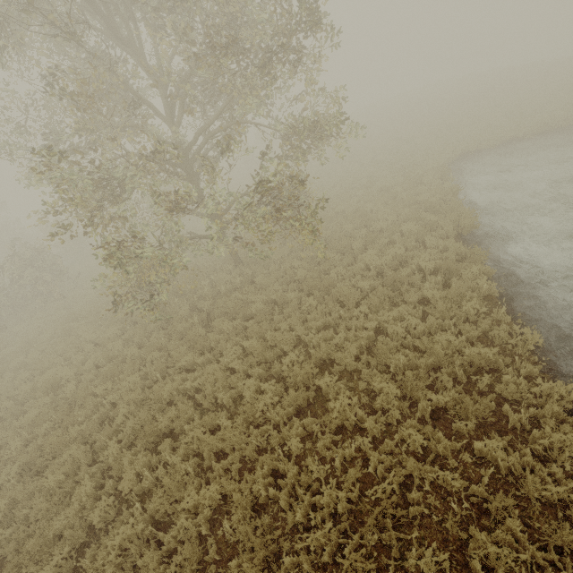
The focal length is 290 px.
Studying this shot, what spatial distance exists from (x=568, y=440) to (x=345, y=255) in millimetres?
8544

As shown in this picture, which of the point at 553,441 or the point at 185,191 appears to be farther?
the point at 185,191

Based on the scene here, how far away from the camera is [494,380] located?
6.05m

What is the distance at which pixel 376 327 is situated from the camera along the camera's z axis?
8.30m

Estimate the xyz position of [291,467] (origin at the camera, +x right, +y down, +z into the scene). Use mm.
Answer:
(98, 3619, 5719)

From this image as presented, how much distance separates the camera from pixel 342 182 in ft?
60.2

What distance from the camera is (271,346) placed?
8.89 m

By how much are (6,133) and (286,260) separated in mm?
10981

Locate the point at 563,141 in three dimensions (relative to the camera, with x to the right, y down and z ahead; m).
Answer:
(13.97, -7.29, 14.45)

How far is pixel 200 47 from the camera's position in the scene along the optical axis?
8398mm

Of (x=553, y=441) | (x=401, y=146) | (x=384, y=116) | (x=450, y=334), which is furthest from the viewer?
(x=384, y=116)

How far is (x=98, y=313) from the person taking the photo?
47.4 feet

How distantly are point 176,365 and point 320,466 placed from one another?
5547 mm

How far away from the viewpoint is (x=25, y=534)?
607 cm

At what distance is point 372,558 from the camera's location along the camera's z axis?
448cm

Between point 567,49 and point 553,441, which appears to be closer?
point 553,441

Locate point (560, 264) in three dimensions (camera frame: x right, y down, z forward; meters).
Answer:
(7.94, -0.63, 8.29)

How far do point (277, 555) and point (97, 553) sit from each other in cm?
378

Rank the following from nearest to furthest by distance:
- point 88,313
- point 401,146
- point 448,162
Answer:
point 88,313 < point 448,162 < point 401,146

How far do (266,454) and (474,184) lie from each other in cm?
1489

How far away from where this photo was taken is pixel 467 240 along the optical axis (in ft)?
33.8

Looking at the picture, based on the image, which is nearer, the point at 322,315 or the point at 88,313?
the point at 322,315
